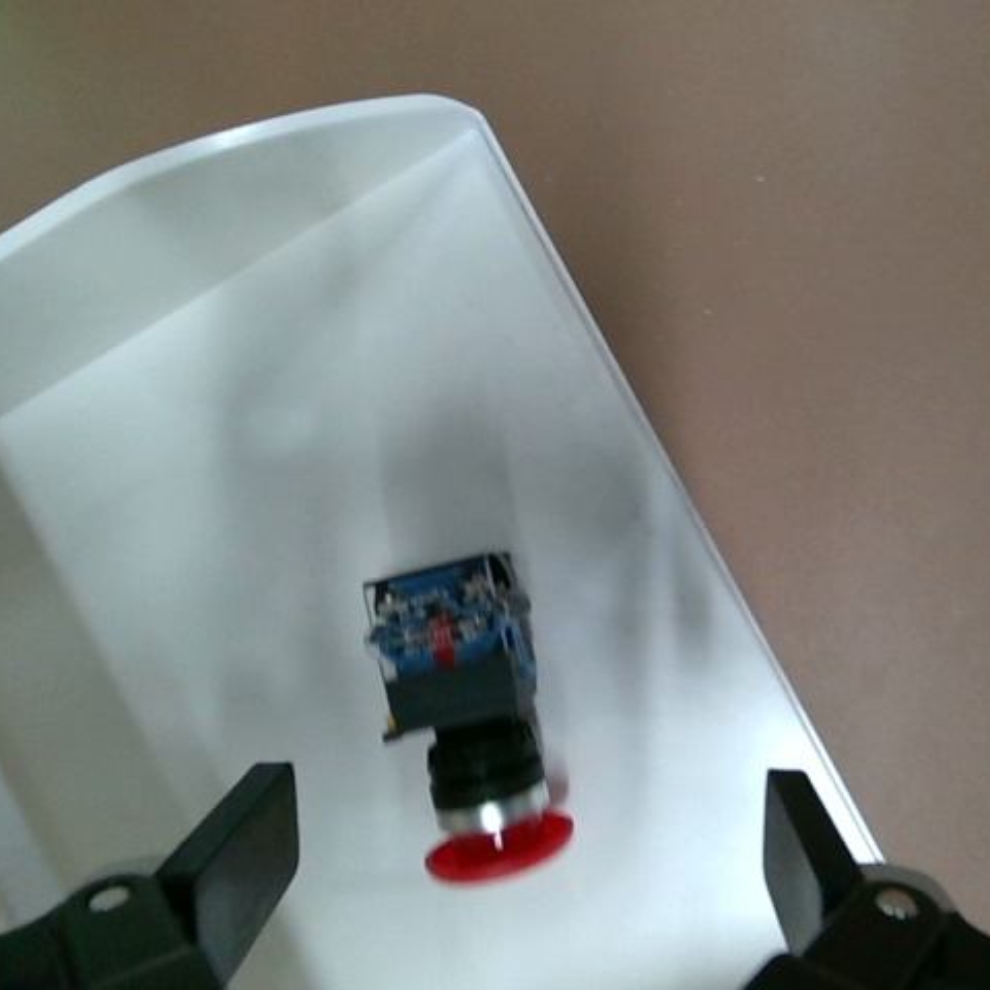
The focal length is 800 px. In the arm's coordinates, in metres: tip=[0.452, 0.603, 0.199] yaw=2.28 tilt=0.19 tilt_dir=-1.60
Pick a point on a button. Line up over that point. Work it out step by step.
Button: at (458, 691)
Spot straight below the gripper: (578, 718)
Gap right in the picture: about -0.024 m
Gap up in the picture: about 0.013 m
Picture right, in the arm's axes = (cos(yaw), sin(yaw)) = (cos(2.28), sin(2.28)) = (-0.651, 0.759)
Picture up, in the arm's axes = (-sin(yaw), cos(yaw)) = (-0.759, -0.651)
Move = gap right * picture right + gap up * picture up = -0.024 * (-0.651, 0.759) + 0.013 * (-0.759, -0.651) = (0.006, -0.027) m
Target = tip + move = (0.452, 0.603) + (0.006, -0.027) = (0.458, 0.576) m
Length of the move = sqrt(0.006^2 + (-0.027)^2) = 0.028 m
Lined up to begin with (within 0.02 m)? 0.028 >= 0.02, so no
